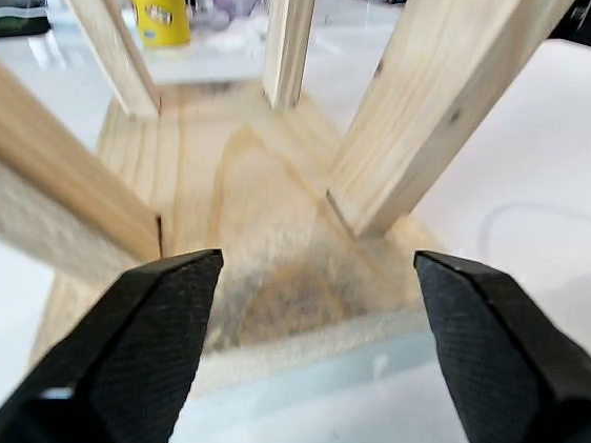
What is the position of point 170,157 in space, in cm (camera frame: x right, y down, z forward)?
(-7.2, -3.7, 19.3)

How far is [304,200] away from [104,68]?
0.598 feet

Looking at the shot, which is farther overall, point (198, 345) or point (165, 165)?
point (165, 165)

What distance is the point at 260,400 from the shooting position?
11.6 centimetres

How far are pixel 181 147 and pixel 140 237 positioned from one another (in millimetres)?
102

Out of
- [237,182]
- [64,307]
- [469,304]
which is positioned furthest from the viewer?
[237,182]

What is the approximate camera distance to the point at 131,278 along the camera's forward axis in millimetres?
70

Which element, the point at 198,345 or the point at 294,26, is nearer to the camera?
the point at 198,345

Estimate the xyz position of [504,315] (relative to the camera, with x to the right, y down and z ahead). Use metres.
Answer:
(0.039, 0.018, 0.057)

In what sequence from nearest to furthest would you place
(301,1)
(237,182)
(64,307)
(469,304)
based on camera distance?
(469,304) → (64,307) → (237,182) → (301,1)

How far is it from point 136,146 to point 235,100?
0.098 meters

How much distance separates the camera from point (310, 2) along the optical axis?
225 millimetres

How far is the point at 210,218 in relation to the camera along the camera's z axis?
0.482ft

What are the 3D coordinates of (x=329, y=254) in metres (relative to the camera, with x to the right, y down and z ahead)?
(0.015, 0.014, 0.133)

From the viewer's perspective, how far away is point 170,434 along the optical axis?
0.230 ft

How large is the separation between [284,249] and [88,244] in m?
0.069

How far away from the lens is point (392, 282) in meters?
0.116

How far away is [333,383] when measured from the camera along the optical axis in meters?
0.119

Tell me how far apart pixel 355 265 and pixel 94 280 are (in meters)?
0.088

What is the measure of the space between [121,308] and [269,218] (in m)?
0.096

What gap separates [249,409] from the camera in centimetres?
11.4

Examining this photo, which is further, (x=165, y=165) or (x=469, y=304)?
(x=165, y=165)

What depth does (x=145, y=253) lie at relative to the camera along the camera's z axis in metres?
0.109
